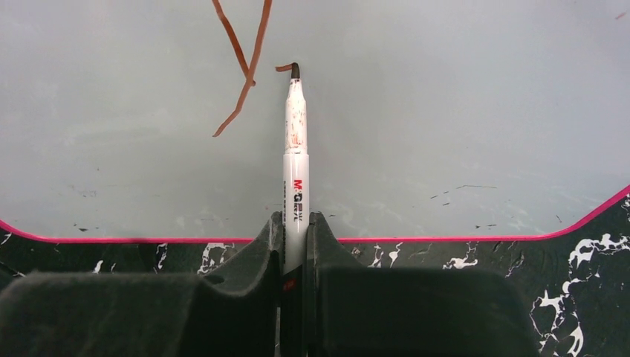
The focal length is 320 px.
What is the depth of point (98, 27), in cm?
11.4
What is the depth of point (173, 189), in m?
0.192
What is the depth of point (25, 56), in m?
0.122
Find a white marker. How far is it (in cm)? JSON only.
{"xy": [296, 212], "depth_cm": 11.7}
